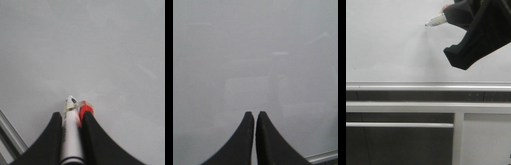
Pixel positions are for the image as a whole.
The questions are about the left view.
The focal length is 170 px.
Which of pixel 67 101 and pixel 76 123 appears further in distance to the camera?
pixel 67 101

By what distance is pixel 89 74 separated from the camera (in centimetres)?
20.8

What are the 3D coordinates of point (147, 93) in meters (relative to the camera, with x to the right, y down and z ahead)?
(0.068, 0.011, 0.183)

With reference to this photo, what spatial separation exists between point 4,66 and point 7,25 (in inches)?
2.63

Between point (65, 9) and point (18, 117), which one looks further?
point (18, 117)

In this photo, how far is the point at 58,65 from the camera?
0.226 metres

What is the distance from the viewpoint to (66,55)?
0.220 meters

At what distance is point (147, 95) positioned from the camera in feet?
0.600

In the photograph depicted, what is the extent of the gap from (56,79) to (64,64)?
0.073 ft

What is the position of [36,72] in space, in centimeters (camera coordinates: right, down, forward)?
(-6.7, -1.5, 24.1)

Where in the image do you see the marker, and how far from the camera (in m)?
(71, 133), 0.090 m

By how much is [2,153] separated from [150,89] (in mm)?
256

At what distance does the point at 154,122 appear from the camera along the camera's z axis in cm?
18.1

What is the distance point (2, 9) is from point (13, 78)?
117 mm

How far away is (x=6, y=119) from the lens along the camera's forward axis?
0.917 ft

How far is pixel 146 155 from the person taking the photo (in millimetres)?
182

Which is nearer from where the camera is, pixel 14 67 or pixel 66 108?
pixel 66 108

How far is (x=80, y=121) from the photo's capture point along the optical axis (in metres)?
0.107
